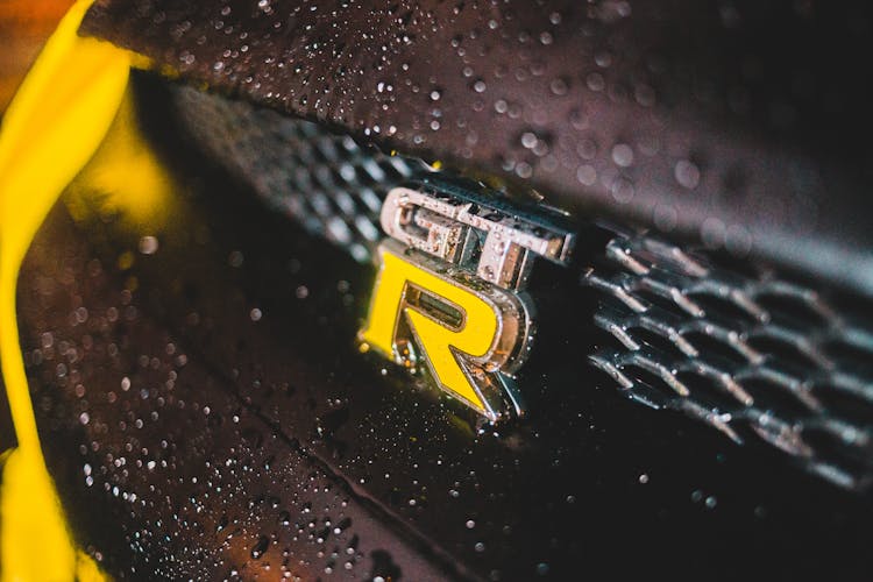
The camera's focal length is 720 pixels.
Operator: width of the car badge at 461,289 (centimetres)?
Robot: 8.4 centimetres.
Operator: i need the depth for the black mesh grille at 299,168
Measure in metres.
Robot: 0.380 metres.
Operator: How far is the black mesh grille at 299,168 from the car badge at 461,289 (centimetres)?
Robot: 14.3 centimetres.
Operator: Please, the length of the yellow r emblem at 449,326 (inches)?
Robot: 3.1 inches.
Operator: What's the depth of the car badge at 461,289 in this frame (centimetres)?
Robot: 28.0 centimetres.
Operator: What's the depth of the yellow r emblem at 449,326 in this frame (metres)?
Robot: 0.288 metres.
